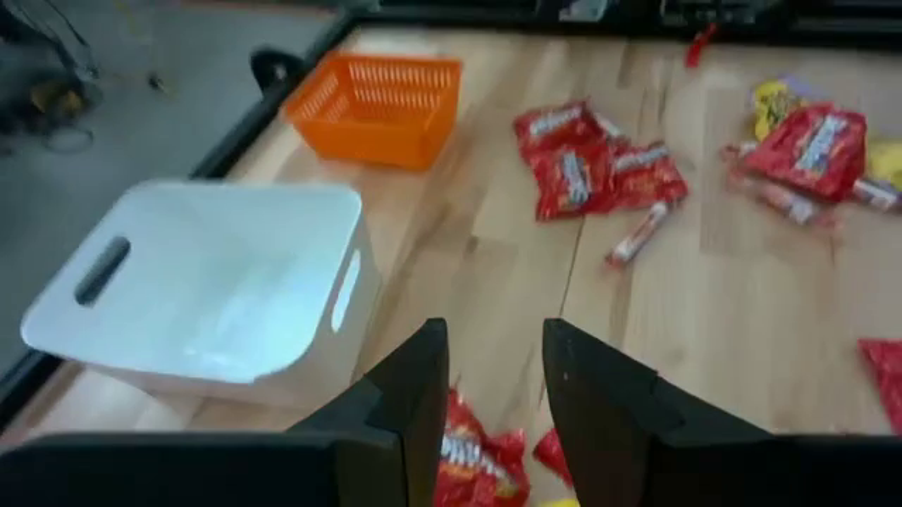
Q1. Would the gripper have to move left or right to meet the white bin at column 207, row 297?
A1. Left

Q2. How distant is the red candy packet at column 809, row 155 from the gripper fingertips?
A2. 39 cm

Q3. Need depth of the white bin from the camera.
A3. 37 cm

